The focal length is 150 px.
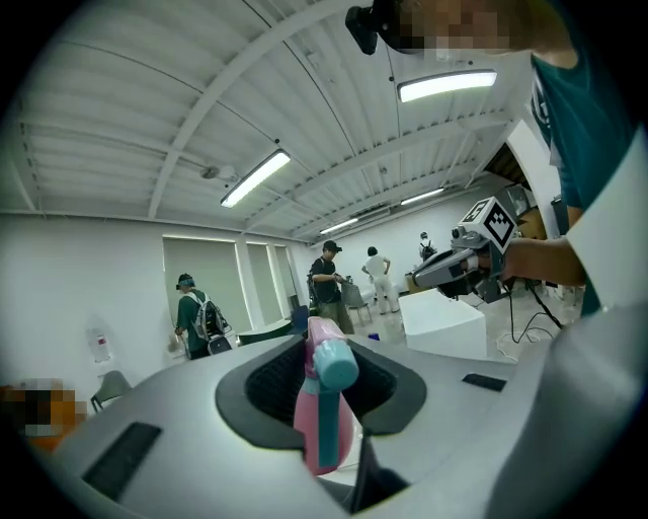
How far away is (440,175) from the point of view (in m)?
2.952

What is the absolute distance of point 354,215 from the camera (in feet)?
14.706

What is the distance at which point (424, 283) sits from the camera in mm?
236

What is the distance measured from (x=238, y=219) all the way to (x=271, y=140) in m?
2.083

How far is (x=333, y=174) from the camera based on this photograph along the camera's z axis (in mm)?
2275

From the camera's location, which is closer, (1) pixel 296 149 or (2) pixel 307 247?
(1) pixel 296 149

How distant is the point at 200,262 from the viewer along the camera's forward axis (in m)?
2.442

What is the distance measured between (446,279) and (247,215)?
3462mm

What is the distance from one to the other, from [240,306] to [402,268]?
15.078 ft

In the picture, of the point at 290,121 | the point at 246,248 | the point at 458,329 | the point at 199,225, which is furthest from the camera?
the point at 246,248

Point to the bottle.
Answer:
(321, 431)

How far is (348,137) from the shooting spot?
5.565 feet

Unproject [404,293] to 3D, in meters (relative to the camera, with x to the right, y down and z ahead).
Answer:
(2.643, 1.120, 4.505)

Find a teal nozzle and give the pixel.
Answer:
(334, 367)

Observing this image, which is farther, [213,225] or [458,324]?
[213,225]

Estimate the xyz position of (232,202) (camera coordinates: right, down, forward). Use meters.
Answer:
(-1.243, -0.782, 1.866)

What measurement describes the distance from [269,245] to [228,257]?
133.5 centimetres

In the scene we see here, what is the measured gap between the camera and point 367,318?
3.653 m

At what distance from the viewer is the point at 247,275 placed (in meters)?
3.244
